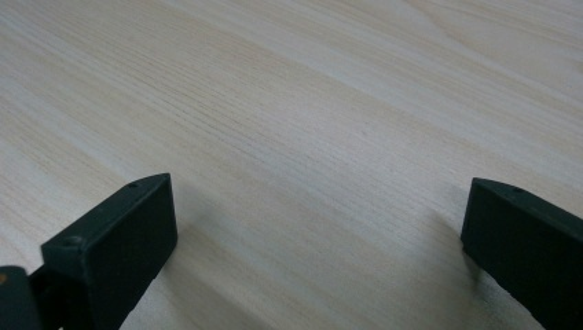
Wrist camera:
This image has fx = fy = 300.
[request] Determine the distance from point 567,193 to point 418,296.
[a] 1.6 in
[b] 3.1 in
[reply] [b] 3.1 in
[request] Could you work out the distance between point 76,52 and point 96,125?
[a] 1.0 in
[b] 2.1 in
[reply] [b] 2.1 in
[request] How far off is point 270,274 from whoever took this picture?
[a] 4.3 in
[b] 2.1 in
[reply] [a] 4.3 in
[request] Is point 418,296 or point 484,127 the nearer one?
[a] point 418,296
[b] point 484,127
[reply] [a] point 418,296
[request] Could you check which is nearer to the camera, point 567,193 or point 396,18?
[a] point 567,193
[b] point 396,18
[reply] [a] point 567,193
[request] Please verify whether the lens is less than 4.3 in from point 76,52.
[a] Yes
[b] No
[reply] [b] No
